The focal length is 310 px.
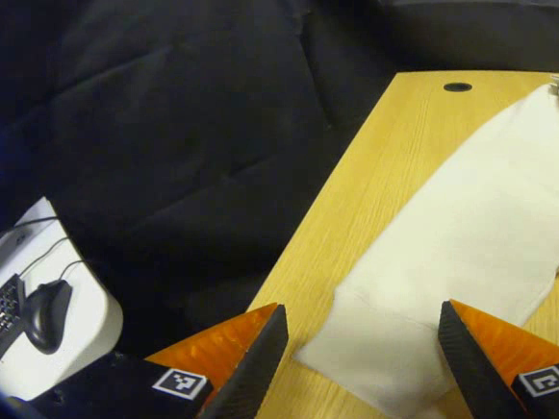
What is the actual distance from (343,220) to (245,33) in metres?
0.547

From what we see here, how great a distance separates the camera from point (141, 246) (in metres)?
0.653

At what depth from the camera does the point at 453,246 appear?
0.586 ft

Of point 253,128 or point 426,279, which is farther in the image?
point 253,128

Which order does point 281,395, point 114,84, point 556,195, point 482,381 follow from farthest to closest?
point 114,84, point 556,195, point 281,395, point 482,381

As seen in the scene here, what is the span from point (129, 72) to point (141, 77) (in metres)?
0.030

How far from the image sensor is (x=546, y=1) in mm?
293

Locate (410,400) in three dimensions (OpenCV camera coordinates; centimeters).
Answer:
(5.4, 10.9, 11.4)

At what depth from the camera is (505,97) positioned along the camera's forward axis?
345mm

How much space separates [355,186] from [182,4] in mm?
546

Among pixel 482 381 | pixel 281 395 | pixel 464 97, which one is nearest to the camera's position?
pixel 482 381

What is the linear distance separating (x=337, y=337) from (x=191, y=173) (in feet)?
1.836

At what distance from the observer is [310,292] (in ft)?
0.627

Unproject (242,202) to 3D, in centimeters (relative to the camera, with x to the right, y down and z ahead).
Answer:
(-8.8, -1.8, 73.2)

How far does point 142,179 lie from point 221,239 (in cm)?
25.4

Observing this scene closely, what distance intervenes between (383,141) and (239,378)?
1.022 feet

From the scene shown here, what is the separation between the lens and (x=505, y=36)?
406 millimetres

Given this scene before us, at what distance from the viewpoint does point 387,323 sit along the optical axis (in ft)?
0.499

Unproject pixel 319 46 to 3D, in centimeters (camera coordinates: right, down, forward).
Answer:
(7.2, -43.3, 62.9)

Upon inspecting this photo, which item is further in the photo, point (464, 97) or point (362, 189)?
point (464, 97)

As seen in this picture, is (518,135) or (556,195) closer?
(556,195)

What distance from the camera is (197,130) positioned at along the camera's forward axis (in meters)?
0.609

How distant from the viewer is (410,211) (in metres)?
0.213
